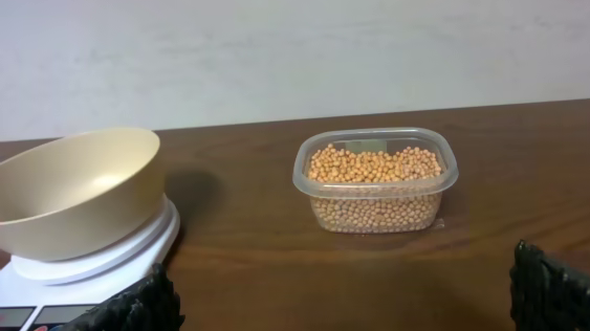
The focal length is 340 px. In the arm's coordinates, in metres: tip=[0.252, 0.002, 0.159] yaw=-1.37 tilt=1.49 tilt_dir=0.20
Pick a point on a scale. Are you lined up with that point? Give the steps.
Scale: at (52, 290)
Going straight down, the gripper lands: below the image
Error right in the image ≈ -0.255 m
Error up in the image ≈ 0.138 m
Image right, in the arm's axes = (cos(yaw), sin(yaw)) = (cos(-1.37), sin(-1.37)) = (0.199, -0.980)
Image up, in the arm's axes = (-sin(yaw), cos(yaw)) = (0.980, 0.199)
Move = error right × image right + error up × image up = -0.255 × (0.199, -0.980) + 0.138 × (0.980, 0.199) = (0.084, 0.277) m
New position = tip + move = (0.252, 0.002) + (0.084, 0.277) = (0.336, 0.279) m
Length of the move = √(0.084² + 0.277²) = 0.289 m
Lined up (within 0.02 m)? 0.289 ≥ 0.02, so no
